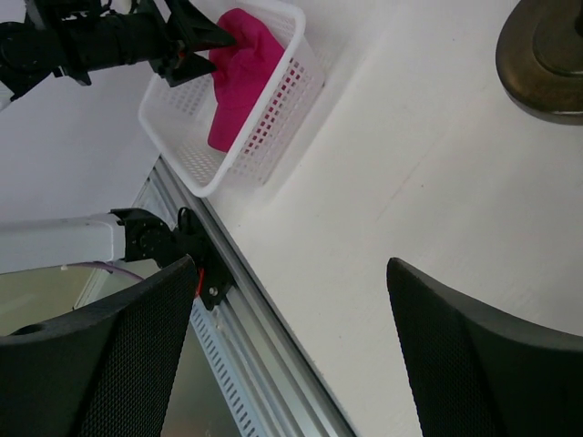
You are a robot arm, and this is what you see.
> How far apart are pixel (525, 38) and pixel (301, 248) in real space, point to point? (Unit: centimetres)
approx. 32.2 cm
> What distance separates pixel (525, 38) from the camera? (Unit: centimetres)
approx. 32.2 cm
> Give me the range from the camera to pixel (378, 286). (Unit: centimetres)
approx. 38.6 cm
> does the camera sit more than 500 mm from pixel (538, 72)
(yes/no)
no
